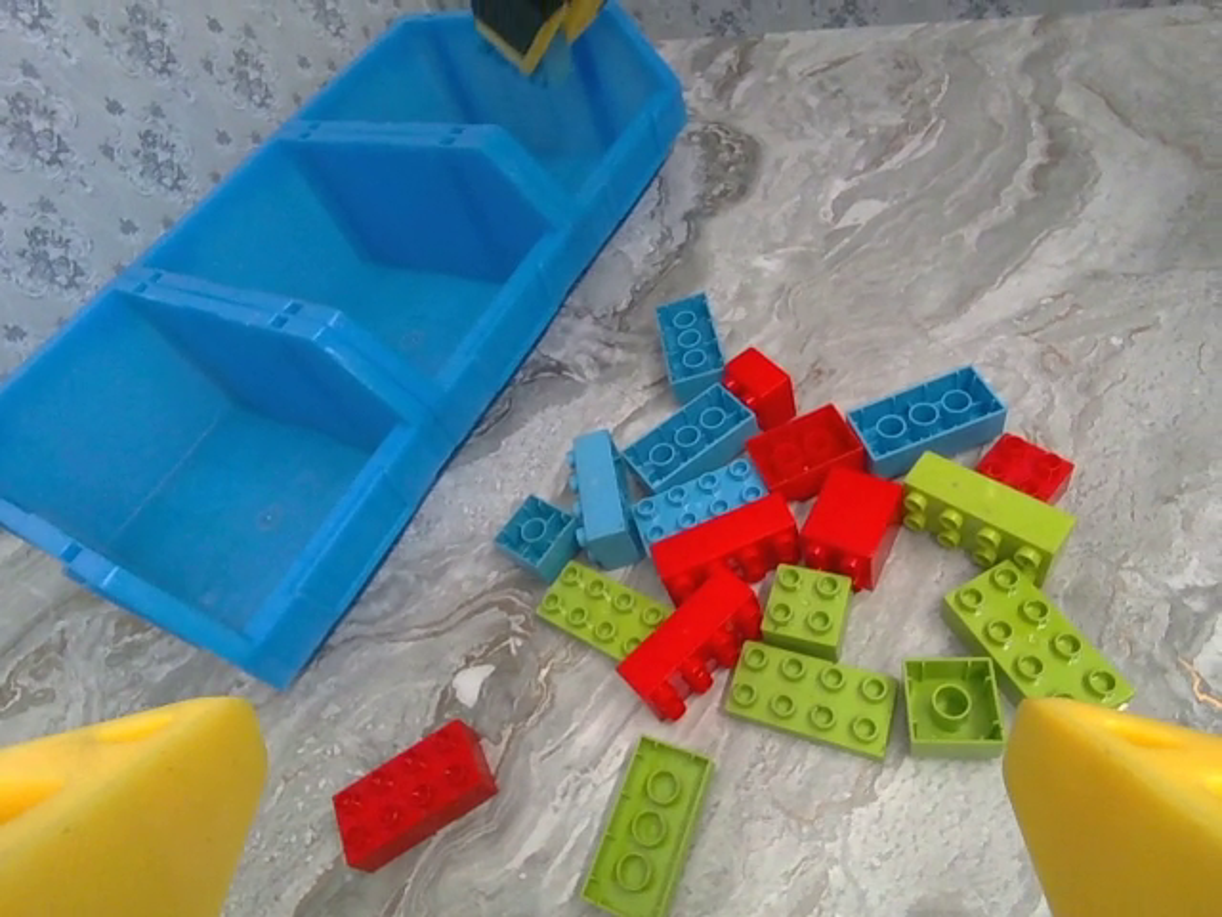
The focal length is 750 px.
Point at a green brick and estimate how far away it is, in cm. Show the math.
Position in the image: (646, 839)
Edge pixels: (610, 818), (687, 845)
Apparent span = sqrt((687 - 610)^2 + (845 - 818)^2) = 82 px
True span ≈ 3.2 cm
Distance from the camera = focal length * true span / apparent span = 750 * 3.2 / 82 = 29.3 cm
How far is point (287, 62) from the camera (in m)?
0.675
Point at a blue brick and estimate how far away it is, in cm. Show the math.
Position in the image: (948, 415)
Edge pixels: (867, 446), (997, 396)
Apparent span = sqrt((997 - 867)^2 + (446 - 396)^2) = 139 px
True span ≈ 6.1 cm
Distance from the camera = focal length * true span / apparent span = 750 * 6.1 / 139 = 32.9 cm
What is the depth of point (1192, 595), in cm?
29.0
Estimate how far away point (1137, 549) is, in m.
0.306
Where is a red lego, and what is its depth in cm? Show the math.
Position in the image: (430, 784)
Edge pixels: (342, 841), (482, 752)
Apparent span = sqrt((482 - 342)^2 + (841 - 752)^2) = 166 px
True span ≈ 6.6 cm
Distance from the camera = focal length * true span / apparent span = 750 * 6.6 / 166 = 29.8 cm
